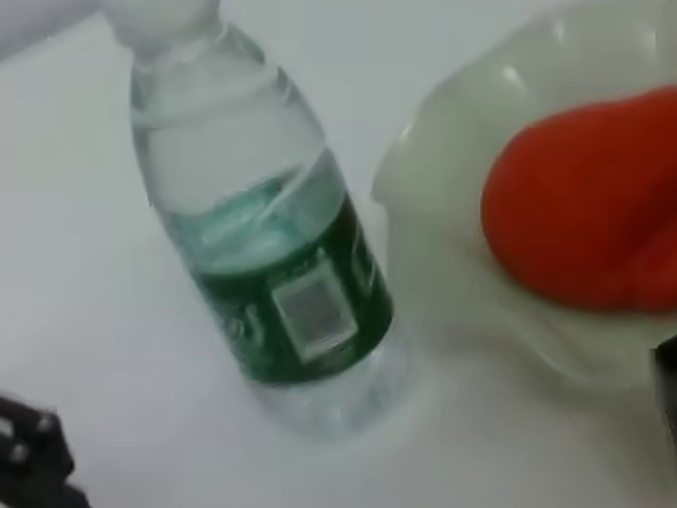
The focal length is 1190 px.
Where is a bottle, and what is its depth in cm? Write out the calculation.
Location: (262, 217)
Edge pixels: (166, 230), (326, 144)
Size in pixels = √((326 − 166)² + (230 − 144)²) = 182 px
Real size ≈ 5.7 cm
Depth = focal length × real size ÷ size in pixels = 1190 × 5.7 ÷ 182 = 37.3 cm
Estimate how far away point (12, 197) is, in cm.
64.0
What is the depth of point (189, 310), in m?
0.504
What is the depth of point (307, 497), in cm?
39.6
